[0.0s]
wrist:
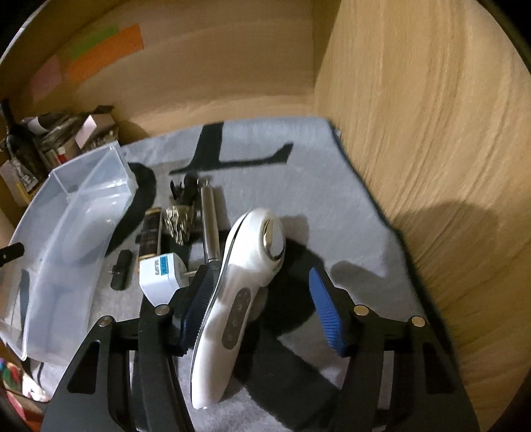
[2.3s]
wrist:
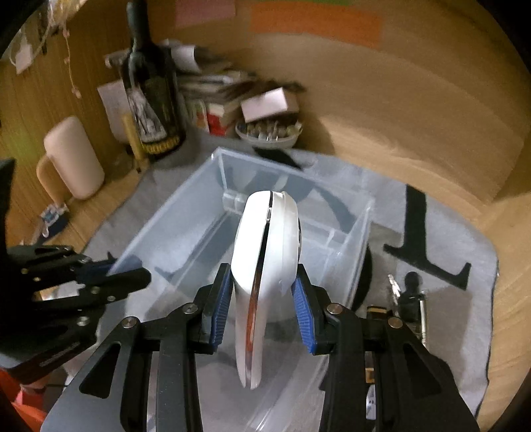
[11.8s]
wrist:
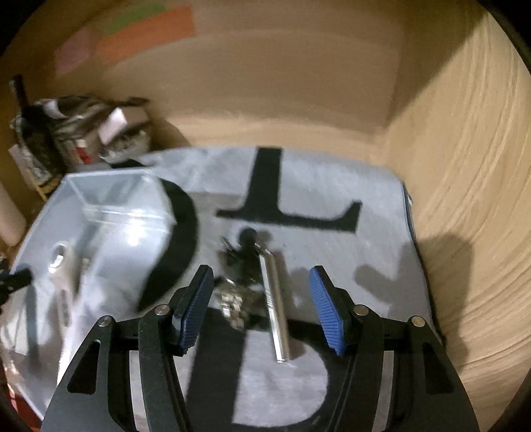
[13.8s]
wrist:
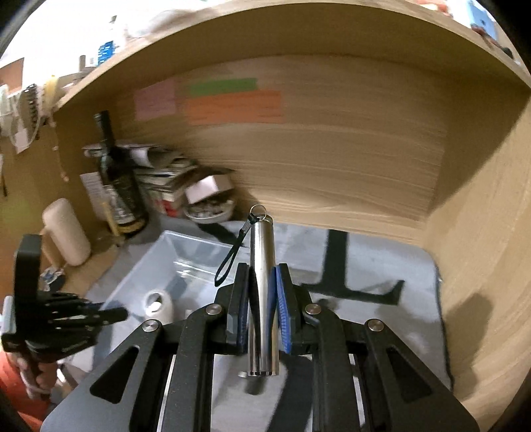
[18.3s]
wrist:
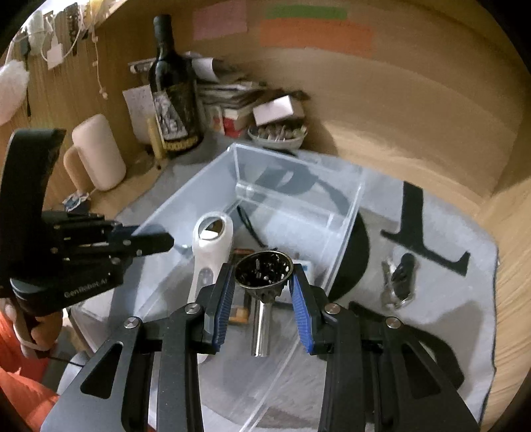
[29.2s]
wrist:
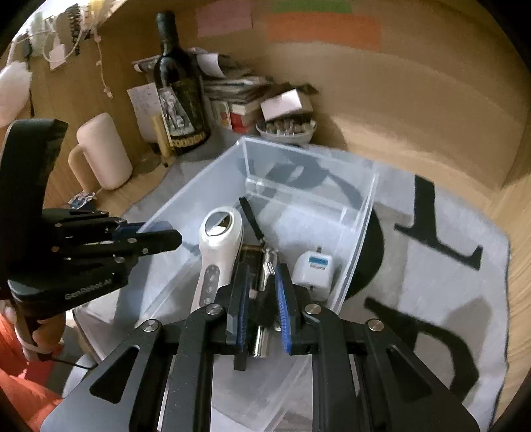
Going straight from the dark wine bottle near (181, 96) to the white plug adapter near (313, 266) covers 29.1 centimeters.
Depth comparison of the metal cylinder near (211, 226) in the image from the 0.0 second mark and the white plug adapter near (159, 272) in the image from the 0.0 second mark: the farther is the metal cylinder.
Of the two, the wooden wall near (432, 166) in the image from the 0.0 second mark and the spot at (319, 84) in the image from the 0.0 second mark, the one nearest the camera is the wooden wall near (432, 166) in the image from the 0.0 second mark.
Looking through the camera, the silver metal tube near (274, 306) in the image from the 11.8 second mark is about 15.5 centimeters away.
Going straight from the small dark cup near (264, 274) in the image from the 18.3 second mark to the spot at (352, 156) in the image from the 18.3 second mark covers 33.9 centimeters.
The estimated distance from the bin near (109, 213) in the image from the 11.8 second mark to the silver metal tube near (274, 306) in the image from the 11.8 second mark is 23.8 centimeters.
